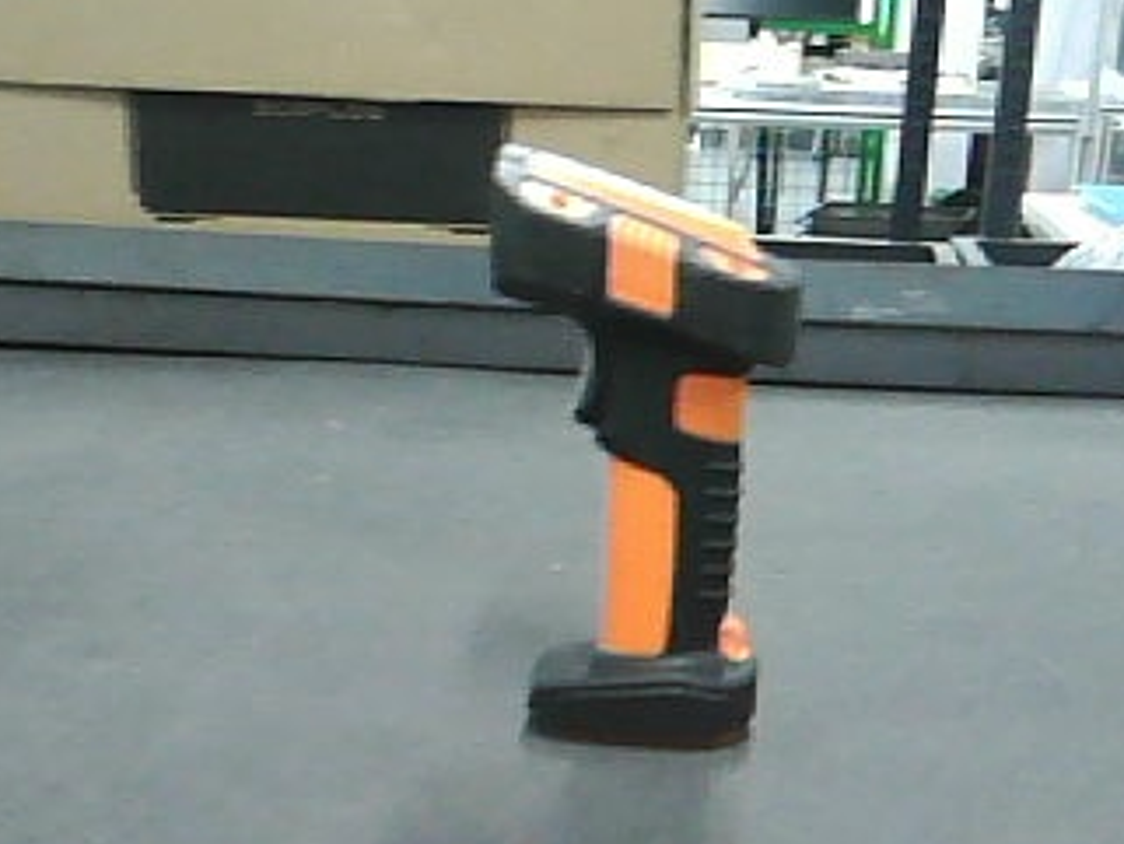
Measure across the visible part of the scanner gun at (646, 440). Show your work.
Physical span ≈ 17.7 cm
Endpoints: (646, 187), (646, 747)
Span in the image = 747 - 187 = 560 px
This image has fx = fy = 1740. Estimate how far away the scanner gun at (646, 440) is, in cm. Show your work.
Distance = focal length * physical span / span in the image = 1740 * 17.7 / 560 = 55.0 cm
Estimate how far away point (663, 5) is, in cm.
99.4
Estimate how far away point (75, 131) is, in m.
1.029
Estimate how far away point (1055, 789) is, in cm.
54.9
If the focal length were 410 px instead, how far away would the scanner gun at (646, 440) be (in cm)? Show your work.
Distance = focal length * physical span / span in the image = 410 * 17.7 / 560 = 13.0 cm
